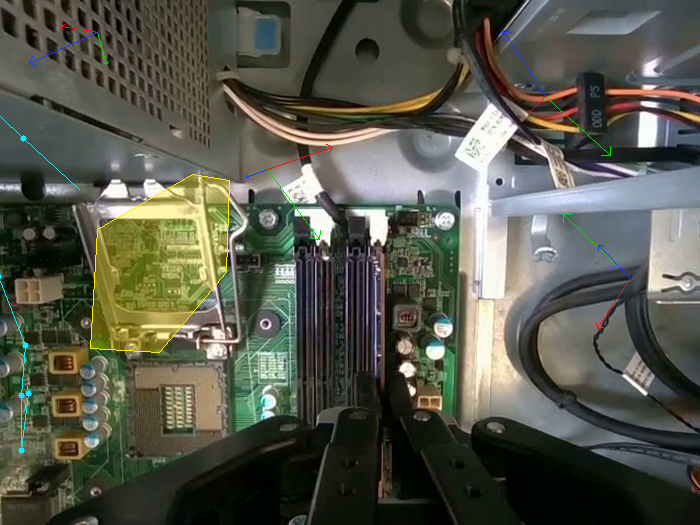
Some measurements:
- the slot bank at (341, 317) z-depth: 16.5 cm
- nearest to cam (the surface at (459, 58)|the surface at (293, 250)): the surface at (459, 58)
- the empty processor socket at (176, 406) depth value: 18.2 cm
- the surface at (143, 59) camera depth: 9.4 cm
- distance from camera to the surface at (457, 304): 18.2 cm
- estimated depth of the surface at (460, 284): 18.8 cm
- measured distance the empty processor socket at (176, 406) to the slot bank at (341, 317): 8.2 cm
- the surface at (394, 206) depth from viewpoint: 17.6 cm
